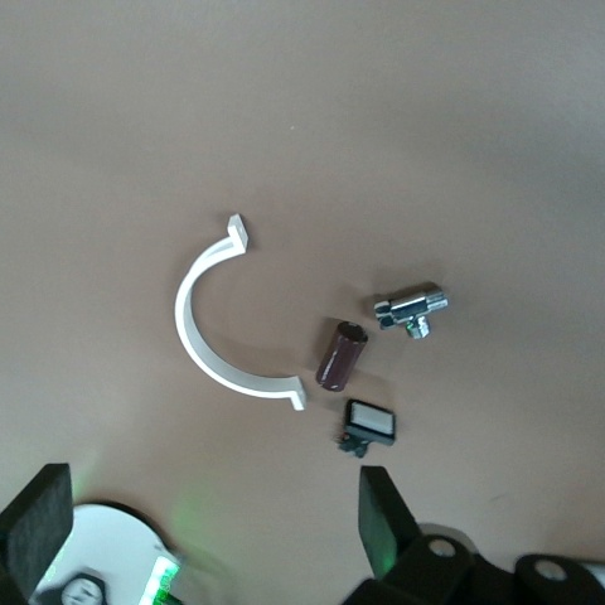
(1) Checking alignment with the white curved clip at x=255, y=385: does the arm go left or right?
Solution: right
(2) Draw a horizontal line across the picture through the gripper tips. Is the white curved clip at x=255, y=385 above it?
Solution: yes
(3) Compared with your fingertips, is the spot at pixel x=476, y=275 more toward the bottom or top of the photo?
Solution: top
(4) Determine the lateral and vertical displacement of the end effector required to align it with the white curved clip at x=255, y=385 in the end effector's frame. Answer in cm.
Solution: 1.9 to the right and 4.2 down
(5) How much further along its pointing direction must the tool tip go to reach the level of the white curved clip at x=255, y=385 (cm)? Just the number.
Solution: 31.8
